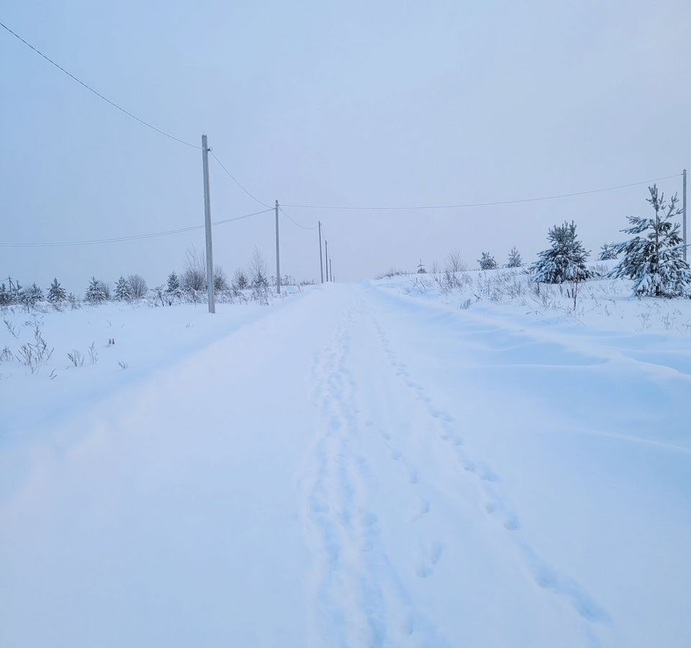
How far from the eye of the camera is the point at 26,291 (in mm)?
38844

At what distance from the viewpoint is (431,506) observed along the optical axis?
2.40 m

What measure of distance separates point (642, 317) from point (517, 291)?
205 inches

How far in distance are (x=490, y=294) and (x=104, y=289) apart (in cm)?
4616

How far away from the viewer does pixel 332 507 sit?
95.9 inches

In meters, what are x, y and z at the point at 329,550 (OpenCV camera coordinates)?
(-0.09, 1.32, 2.07)

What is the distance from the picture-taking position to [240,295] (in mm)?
21688

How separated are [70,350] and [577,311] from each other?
399 inches

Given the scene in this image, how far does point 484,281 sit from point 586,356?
13.7 meters

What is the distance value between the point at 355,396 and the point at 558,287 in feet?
41.6

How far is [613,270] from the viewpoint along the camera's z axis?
12.2m

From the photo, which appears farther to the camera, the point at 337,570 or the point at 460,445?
the point at 460,445

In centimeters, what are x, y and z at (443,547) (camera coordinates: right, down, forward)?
(56, 129, 205)

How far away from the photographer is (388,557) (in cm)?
199

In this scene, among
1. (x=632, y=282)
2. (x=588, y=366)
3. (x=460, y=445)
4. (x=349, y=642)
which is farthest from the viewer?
(x=632, y=282)

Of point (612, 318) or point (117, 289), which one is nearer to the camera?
point (612, 318)

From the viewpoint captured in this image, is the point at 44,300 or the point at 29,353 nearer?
the point at 29,353

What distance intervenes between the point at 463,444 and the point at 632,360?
95.5 inches

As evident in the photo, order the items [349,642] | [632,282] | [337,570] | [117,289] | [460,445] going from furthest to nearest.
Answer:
[117,289], [632,282], [460,445], [337,570], [349,642]

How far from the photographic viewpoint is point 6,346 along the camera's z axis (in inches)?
261

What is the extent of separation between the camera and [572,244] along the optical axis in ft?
50.2

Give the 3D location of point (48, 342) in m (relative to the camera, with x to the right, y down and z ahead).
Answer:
(-6.22, 0.38, 7.45)

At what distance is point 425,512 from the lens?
2.35 metres
